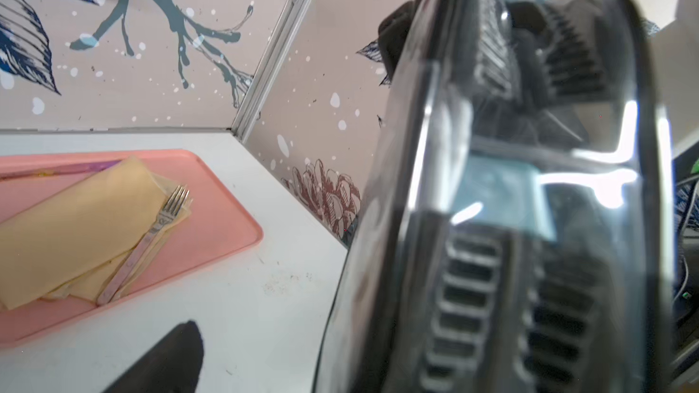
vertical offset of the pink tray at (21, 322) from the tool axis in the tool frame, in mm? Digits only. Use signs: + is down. 196
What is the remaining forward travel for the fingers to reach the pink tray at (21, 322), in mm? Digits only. 152
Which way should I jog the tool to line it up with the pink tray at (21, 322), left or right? left
